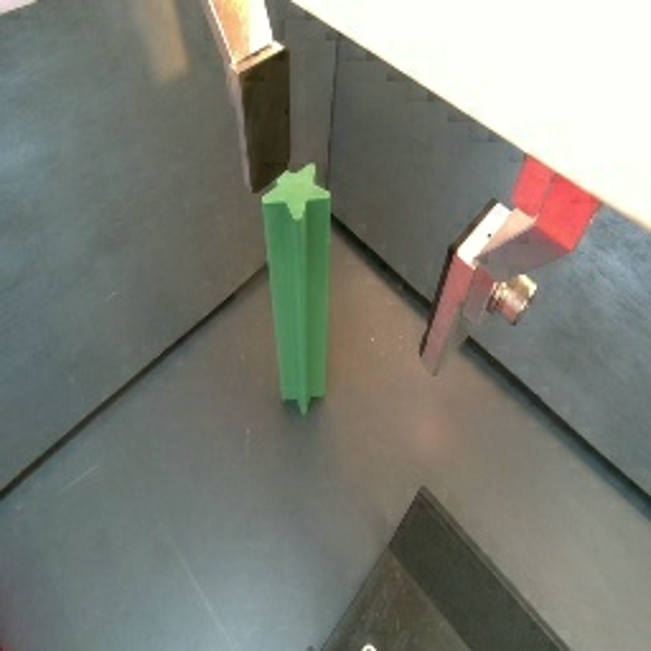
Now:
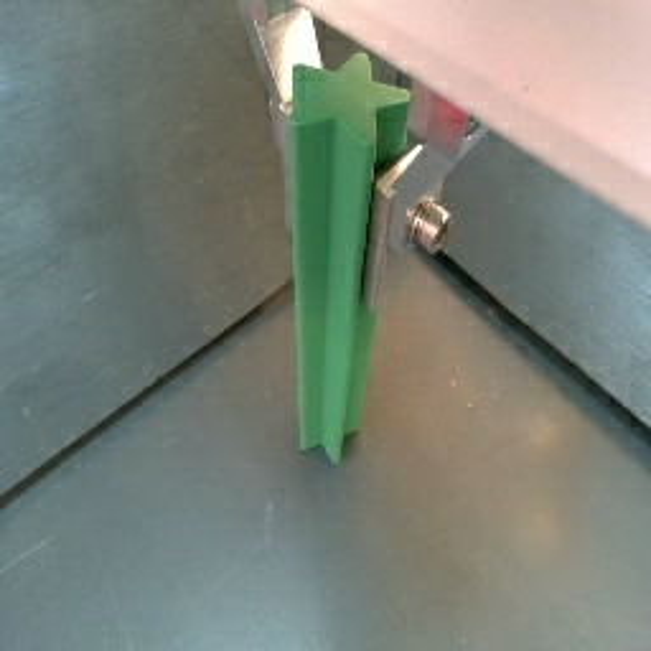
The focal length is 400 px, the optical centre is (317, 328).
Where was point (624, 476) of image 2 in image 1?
[478, 390]
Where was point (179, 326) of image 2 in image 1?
[175, 313]
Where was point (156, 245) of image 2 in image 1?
[156, 255]
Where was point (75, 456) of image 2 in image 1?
[106, 410]
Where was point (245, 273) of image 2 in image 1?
[221, 270]
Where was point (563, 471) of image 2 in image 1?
[441, 391]
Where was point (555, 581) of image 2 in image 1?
[430, 456]
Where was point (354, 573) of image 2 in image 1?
[305, 464]
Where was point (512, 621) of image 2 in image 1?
[403, 481]
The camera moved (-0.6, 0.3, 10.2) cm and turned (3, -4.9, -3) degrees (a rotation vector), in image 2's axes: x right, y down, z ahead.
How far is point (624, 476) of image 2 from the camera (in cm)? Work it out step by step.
In image 1: (478, 390)
Lens distortion: small, but non-square pixels can throw off triangulation
Estimated depth ≈ 20.9 cm
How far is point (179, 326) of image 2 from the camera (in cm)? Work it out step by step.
In image 1: (175, 313)
Lens distortion: small
Corrected for the turn = (175, 313) rotated by (-3, 4.9, 3) degrees = (213, 328)
Parallax in x = 213 - 179 = 34 px
Pixels from centre = 213 - 317 = -104 px
Depth = (focal length * move right - pixels from centre * move ahead) / parallax = (400 * (-0.6) - (-104) * 10.2) / 34 = (-240 - (-1060.8)) / 34 = 820.8 / 34 = 24.1 cm
